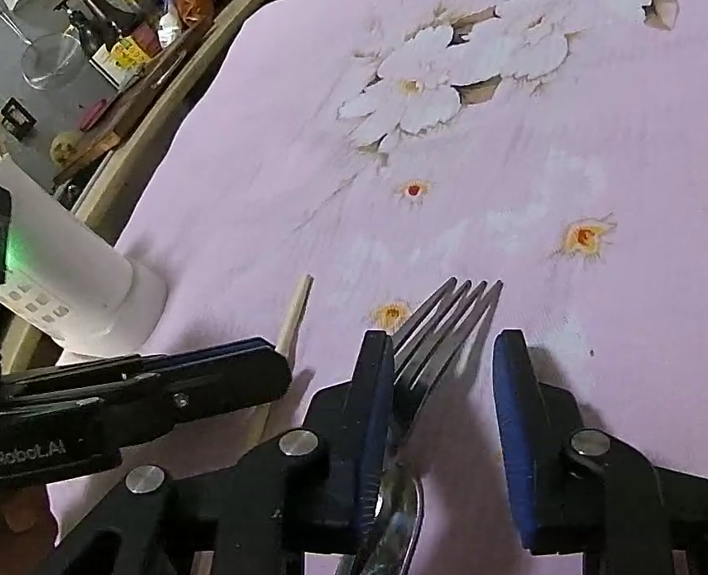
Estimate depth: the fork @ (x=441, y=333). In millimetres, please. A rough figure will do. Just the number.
144
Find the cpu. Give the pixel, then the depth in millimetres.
Cpu not found
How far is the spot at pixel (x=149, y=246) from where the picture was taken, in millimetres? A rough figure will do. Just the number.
354
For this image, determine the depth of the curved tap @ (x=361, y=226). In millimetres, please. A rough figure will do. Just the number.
Not in this picture
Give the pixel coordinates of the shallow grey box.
Can't see any shallow grey box
